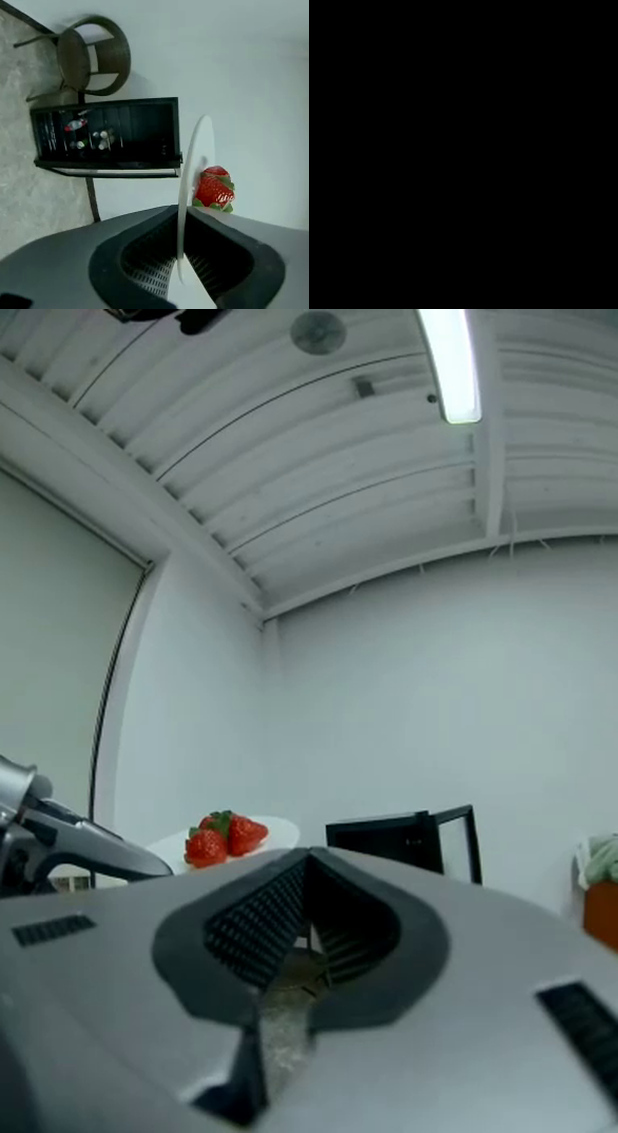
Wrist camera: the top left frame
1. Work out which of the strawberry at (215, 188) and point (119, 174) is closer to the camera. Answer in a sentence.
When the strawberry at (215, 188) and point (119, 174) are compared by distance to the camera, the closer is the strawberry at (215, 188).
2. If you measured straight from the fridge at (105, 134) to point (54, 208) with a ruler, what would you get (m)? Answer in a sentence.
The real-world distance between the fridge at (105, 134) and point (54, 208) is approximately 0.81 meters.
3. Camera distance of the fridge at (105, 134) (m)? Answer in a sentence.
From the lens, the fridge at (105, 134) is about 1.22 meters away.
4. what is distance of point (54, 208) to the camera
(Unit: m) Answer in a sentence.
Measured from the camera, point (54, 208) is 1.31 meters away.
5. What distance is point (230, 131) from the camera at (m)? Answer in a sentence.
The z-distance from the camera to point (230, 131) is 1.42 meters.
6. How far away does point (227, 105) sit from the point where this was shot (m)? Answer in a sentence.
Point (227, 105) appears at a camera distance of 1.36 meters.
7. How far from the camera would you say point (96, 70) is (m)? Answer in a sentence.
From the lens, point (96, 70) is about 1.18 meters away.
